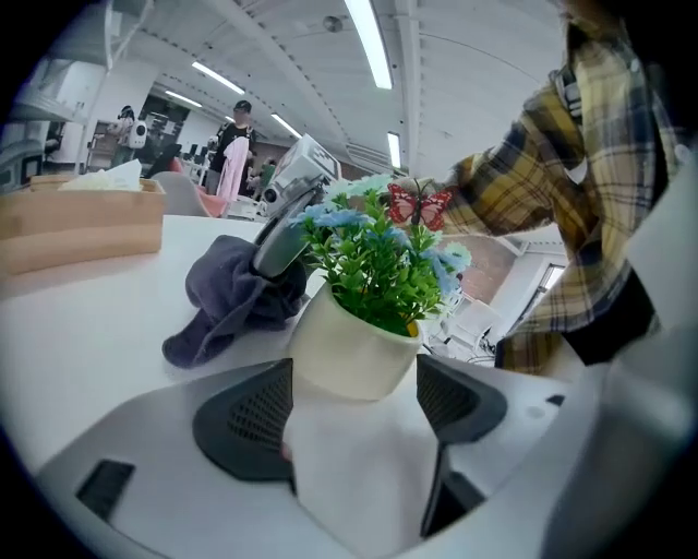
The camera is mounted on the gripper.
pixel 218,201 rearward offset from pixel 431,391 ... 1.2 metres
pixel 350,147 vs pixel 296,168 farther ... pixel 350,147
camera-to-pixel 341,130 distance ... 3.4 metres
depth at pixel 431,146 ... 2.5 metres
